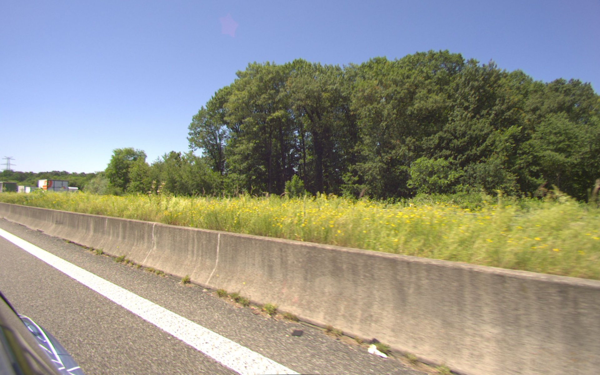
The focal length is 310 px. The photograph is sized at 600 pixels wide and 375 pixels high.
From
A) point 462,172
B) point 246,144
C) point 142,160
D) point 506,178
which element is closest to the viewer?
point 506,178

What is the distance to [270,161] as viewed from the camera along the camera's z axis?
57.8 metres

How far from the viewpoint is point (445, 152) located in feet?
120

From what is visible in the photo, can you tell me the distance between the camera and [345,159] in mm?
54094

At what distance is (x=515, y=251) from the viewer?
2.64m

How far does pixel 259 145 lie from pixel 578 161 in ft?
141

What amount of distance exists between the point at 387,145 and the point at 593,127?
23.3 meters

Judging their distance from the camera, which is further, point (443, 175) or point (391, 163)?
point (391, 163)

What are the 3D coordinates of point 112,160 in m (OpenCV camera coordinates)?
(-43.35, -5.92, 73.98)

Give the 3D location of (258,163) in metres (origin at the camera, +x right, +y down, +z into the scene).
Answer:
(-6.77, -4.04, 57.54)

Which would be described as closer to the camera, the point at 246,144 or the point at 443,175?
the point at 443,175

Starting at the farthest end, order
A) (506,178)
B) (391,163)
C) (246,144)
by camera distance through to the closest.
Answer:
1. (246,144)
2. (391,163)
3. (506,178)

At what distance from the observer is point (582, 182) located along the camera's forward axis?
131 ft

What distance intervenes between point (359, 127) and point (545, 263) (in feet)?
162

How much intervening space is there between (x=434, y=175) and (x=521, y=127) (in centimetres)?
1230

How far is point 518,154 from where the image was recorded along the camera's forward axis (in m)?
41.8

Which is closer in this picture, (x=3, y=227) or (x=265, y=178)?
(x=3, y=227)

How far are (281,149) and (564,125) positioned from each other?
4109 centimetres

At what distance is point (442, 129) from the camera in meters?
39.5

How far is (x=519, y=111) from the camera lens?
43302mm

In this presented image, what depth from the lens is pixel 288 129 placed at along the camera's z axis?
56604 millimetres

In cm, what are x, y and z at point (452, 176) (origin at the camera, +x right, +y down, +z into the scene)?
(1690, -105, 3359)

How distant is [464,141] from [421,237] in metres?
37.4
